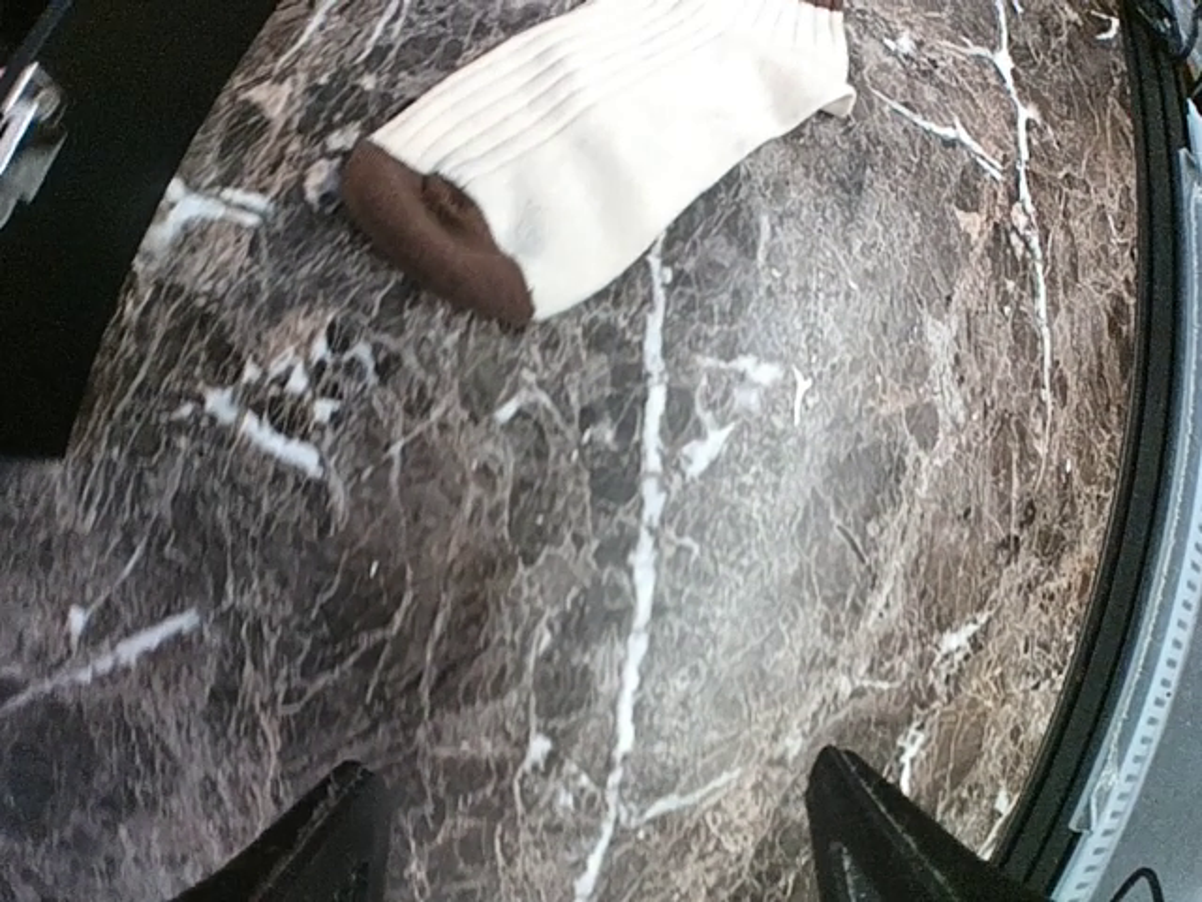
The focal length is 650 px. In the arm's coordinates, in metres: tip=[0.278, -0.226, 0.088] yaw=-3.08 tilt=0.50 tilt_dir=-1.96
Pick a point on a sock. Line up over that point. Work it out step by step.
Sock: at (532, 177)
Where the gripper would land: (532, 663)
Error right in the image ≈ 0.001 m
Error up in the image ≈ 0.133 m
Image right, in the arm's axes = (cos(yaw), sin(yaw)) = (cos(-3.08), sin(-3.08)) = (-0.998, -0.062)
Image up, in the arm's axes = (-sin(yaw), cos(yaw)) = (0.062, -0.998)
Move = error right * image right + error up * image up = 0.001 * (-0.998, -0.062) + 0.133 * (0.062, -0.998) = (0.007, -0.133) m
Target = tip + move = (0.278, -0.226) + (0.007, -0.133) = (0.285, -0.359) m
Length of the move = sqrt(0.007^2 + (-0.133)^2) = 0.133 m
Already lined up (within 0.02 m)? 0.133 >= 0.02, so no
